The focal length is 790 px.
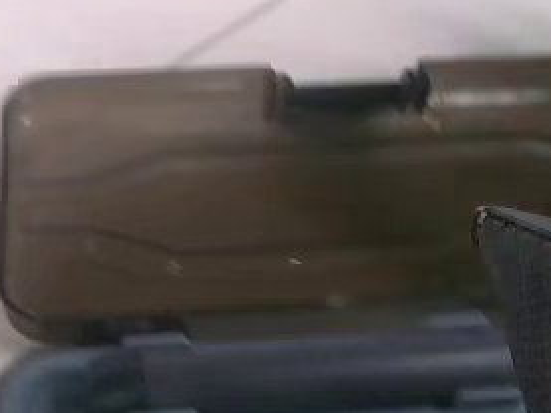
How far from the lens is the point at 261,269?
0.696 feet

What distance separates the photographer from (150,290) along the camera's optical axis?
203mm

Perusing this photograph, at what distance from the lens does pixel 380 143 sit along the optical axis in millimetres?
244

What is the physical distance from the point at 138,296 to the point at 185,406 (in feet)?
0.118

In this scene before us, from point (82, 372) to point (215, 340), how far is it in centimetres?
3.2

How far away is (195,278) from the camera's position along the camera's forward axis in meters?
0.207

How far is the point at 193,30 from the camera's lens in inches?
11.88

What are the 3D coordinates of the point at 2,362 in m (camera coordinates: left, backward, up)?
(0.067, -0.188, -0.039)

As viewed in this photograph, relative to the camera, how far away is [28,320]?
0.193 meters

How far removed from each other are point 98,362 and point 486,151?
136 millimetres

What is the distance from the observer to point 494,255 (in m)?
0.104

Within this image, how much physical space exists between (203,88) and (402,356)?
102 millimetres

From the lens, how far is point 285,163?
0.233 m

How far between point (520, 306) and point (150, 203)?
0.135m

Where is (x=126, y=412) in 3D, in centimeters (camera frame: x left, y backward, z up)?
(3.3, -17.3, -4.6)

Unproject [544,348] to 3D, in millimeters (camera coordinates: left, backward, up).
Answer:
(-29, -93, -16)

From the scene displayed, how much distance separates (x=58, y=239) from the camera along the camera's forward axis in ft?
0.676
